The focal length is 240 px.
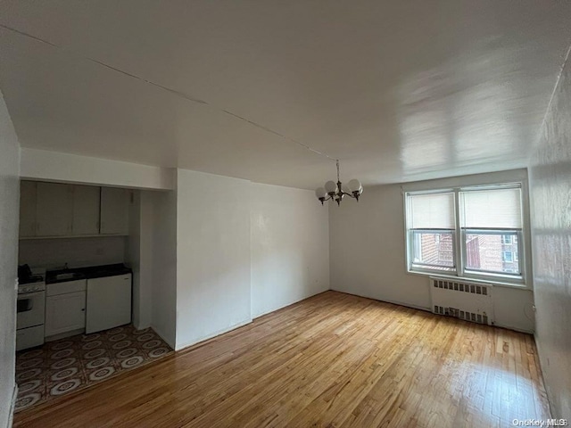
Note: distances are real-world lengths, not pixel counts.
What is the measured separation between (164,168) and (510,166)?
5078mm

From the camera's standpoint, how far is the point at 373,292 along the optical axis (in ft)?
17.5

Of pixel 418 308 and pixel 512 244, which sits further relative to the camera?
pixel 418 308

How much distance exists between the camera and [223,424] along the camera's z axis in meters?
2.05

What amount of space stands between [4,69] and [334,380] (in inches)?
139

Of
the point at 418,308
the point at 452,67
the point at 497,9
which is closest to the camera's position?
the point at 497,9

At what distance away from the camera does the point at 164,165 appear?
3230 millimetres

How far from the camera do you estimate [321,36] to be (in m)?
1.01

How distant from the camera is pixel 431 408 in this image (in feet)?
7.18

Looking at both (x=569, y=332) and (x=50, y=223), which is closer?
(x=569, y=332)

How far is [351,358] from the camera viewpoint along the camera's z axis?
302 cm

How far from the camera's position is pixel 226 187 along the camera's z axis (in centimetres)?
395

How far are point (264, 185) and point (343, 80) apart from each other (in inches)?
137

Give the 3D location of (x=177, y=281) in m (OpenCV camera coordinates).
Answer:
(-1.50, 0.94, 3.30)

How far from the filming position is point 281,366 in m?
2.88

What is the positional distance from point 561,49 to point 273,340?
3918 millimetres

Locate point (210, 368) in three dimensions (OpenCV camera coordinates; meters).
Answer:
(-0.91, 1.87, 2.85)

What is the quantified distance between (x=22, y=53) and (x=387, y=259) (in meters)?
5.54

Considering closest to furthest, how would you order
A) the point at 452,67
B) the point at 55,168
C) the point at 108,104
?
the point at 452,67, the point at 108,104, the point at 55,168

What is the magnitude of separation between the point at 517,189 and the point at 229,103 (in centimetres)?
455

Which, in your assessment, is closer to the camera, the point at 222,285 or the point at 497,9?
the point at 497,9

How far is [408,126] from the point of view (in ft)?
6.46

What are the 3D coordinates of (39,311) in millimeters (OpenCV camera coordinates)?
(-3527, 1402, 3383)
